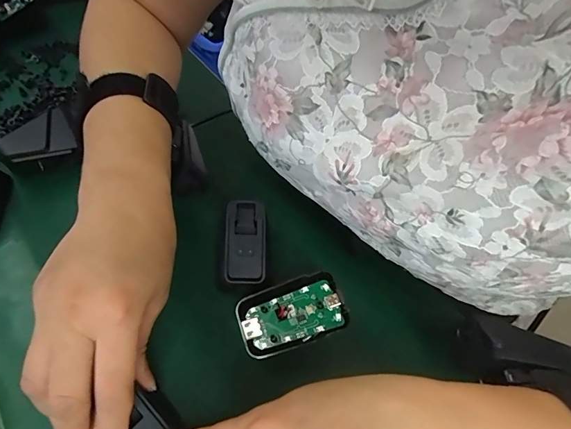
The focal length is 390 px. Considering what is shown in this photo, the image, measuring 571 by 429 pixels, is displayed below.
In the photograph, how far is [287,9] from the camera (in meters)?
0.199

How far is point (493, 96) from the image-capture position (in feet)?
0.543

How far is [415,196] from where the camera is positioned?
0.587 feet

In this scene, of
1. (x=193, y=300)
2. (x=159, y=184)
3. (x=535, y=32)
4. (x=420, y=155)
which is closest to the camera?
(x=535, y=32)

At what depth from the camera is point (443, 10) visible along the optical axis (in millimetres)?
158

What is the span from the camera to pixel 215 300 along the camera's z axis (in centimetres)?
28.1

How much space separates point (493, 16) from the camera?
0.151m

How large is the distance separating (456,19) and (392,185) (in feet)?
0.217

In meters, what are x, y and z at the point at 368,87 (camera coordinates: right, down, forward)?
(0.038, -0.060, 0.197)

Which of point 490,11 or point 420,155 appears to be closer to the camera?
point 490,11

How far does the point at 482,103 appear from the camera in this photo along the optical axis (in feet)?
0.549

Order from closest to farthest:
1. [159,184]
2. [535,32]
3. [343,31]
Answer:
[535,32]
[343,31]
[159,184]

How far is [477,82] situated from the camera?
16.9 centimetres

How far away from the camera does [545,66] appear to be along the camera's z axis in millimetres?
154

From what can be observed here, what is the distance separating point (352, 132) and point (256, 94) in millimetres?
59

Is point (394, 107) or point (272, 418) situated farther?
point (394, 107)

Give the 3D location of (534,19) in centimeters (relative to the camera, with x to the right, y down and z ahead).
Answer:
(8.2, -6.5, 14.5)

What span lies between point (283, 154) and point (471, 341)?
0.471 ft

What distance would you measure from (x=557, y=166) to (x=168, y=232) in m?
0.177

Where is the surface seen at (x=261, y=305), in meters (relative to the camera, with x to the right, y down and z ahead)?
(-0.017, 0.062, 0.259)

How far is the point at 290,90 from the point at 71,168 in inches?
8.98

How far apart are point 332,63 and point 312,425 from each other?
16.9 centimetres

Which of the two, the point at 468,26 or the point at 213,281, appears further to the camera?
the point at 213,281
